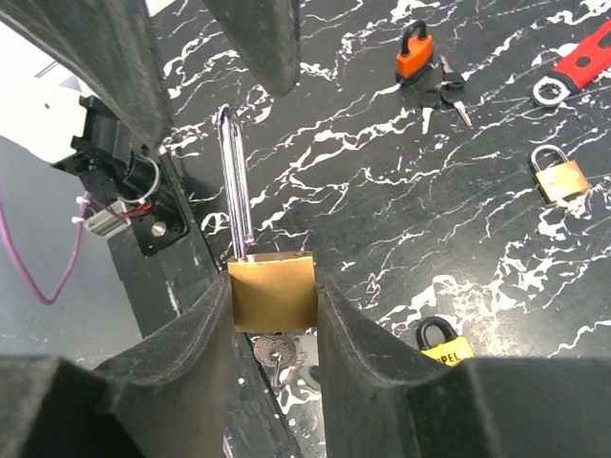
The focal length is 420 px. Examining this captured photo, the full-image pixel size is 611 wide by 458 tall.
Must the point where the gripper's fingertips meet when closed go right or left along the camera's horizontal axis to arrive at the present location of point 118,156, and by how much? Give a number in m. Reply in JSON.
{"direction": "left", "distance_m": 0.191}

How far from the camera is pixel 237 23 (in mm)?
135

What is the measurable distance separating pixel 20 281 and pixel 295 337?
409mm

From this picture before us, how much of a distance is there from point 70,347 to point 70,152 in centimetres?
25.7

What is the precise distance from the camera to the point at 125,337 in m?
0.487

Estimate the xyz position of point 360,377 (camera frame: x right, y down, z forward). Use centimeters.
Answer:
(0.9, 2.6, 7.2)

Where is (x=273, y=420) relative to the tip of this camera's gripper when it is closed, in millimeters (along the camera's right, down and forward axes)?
(-23, 176, 272)

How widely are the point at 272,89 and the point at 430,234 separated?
0.324 metres

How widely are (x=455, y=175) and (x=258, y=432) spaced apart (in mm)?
338

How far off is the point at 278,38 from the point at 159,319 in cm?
42.3

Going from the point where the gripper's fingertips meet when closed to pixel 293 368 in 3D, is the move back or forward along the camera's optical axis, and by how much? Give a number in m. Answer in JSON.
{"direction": "forward", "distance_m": 0.280}

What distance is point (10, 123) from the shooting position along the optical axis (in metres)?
0.360

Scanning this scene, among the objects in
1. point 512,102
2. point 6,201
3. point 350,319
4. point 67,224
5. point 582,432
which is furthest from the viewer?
point 6,201

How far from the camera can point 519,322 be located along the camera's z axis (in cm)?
39.1

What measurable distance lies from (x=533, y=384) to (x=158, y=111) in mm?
102

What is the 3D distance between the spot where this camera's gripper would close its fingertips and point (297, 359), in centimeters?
30.4

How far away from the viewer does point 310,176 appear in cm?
48.7

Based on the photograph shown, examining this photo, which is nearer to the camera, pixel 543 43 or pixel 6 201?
pixel 543 43

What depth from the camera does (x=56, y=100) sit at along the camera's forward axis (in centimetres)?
38.5

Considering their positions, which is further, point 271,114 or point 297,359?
point 271,114

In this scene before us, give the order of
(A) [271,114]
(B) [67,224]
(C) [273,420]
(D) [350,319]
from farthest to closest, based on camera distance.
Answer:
(B) [67,224]
(A) [271,114]
(C) [273,420]
(D) [350,319]

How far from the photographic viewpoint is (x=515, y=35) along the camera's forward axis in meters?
0.473

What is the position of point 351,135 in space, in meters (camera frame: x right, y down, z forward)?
(0.053, -0.110, 0.489)

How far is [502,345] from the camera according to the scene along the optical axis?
389mm

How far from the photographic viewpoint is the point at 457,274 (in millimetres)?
416

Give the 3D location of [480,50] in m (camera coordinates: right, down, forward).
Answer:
(0.197, -0.202, 0.479)

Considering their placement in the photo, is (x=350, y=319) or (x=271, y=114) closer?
(x=350, y=319)
